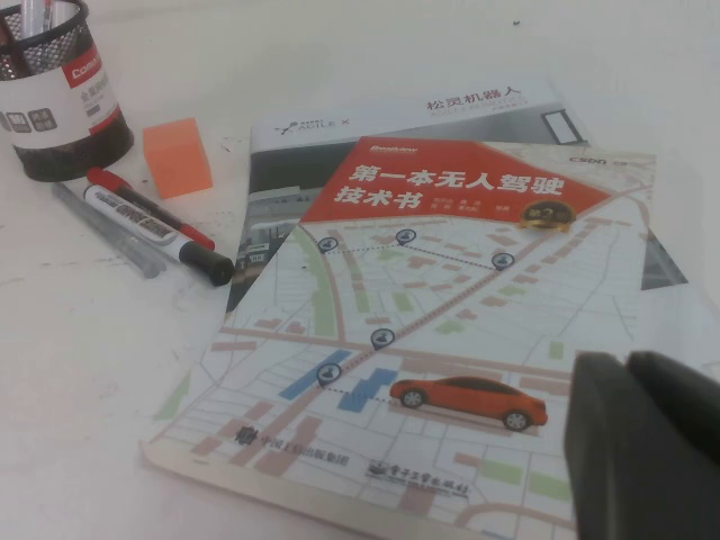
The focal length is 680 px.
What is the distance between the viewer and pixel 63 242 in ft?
1.423

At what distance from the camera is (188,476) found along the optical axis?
26.4 cm

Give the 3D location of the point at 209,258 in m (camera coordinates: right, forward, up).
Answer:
(-0.079, 0.382, 0.011)

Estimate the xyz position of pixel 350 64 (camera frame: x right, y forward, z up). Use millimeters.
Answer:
(-1, 578, 181)

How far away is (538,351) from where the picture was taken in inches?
11.30

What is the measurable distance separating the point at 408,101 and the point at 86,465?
13.36 inches

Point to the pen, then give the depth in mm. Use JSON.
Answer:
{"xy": [108, 232], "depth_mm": 433}

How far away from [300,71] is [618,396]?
20.80 inches

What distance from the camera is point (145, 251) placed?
0.412 m

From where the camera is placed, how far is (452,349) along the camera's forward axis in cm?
29.3

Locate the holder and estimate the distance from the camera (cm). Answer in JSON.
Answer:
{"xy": [55, 101], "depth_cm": 46.0}

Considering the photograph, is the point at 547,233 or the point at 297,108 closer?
the point at 547,233

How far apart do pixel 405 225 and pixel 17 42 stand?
27.9 cm

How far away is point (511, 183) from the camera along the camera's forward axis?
1.259 feet

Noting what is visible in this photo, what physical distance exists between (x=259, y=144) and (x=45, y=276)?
17.1cm

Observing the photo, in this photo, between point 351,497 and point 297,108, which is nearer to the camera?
point 351,497

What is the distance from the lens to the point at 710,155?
0.402 m

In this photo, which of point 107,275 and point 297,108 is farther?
point 297,108

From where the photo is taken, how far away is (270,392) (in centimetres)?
28.6
